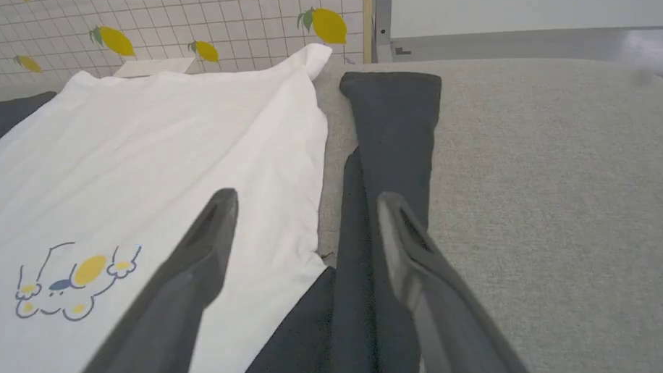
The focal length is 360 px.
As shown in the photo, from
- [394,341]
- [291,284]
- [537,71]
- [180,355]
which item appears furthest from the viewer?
[537,71]

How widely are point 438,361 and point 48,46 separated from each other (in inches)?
50.97

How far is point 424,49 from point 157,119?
0.89 m

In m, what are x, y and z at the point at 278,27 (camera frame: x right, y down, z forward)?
(-0.130, -0.395, 0.863)

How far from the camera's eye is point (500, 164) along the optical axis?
0.28m

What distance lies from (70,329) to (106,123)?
222 mm

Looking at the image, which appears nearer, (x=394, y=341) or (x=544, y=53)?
(x=394, y=341)

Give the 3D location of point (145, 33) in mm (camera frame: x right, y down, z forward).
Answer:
(-498, -411, 895)

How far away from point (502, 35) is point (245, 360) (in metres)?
1.08

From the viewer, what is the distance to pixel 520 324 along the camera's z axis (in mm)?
200

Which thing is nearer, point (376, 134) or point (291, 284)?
point (291, 284)

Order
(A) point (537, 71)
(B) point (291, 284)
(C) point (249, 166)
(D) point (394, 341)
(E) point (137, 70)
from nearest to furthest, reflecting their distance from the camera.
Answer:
(D) point (394, 341), (B) point (291, 284), (C) point (249, 166), (A) point (537, 71), (E) point (137, 70)

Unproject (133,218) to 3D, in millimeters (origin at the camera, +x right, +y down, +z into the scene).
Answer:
(-148, 24, 255)

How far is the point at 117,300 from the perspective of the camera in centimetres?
21.4

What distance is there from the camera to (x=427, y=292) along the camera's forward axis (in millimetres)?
79

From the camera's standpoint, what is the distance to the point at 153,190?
10.78 inches

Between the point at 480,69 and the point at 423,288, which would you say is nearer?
the point at 423,288

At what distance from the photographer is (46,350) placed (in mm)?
197

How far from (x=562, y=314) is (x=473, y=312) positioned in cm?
16.6

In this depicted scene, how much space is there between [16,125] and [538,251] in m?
0.51

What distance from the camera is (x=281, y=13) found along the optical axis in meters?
0.83

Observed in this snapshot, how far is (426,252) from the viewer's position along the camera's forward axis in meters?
0.09

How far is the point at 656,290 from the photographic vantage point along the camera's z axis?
209 mm
